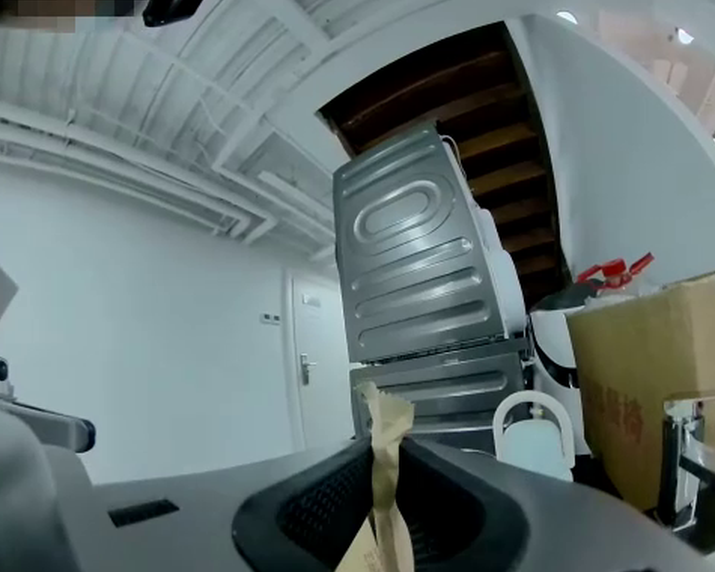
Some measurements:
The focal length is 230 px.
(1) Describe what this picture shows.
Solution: A wide-angle view of a white-walled room with stacked grey metal appliances under a wooden staircase, a closed white door, a cardboard box, and a crumpled tan paper strip in front of a dark gripper or holder.
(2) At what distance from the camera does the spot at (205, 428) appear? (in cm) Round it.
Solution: 134
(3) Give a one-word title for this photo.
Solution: Storage
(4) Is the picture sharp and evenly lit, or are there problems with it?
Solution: The room is lit well enough to see clearly, but the picture is a little soft and the wide lens bends straight lines.
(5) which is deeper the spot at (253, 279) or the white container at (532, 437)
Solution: spot at (253, 279)
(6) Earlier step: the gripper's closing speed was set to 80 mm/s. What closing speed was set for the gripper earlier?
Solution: The gripper's closing speed was set to 80 mm/s.
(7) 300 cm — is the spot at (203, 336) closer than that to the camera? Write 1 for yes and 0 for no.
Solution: 1
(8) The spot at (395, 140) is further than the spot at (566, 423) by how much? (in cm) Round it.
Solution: 68
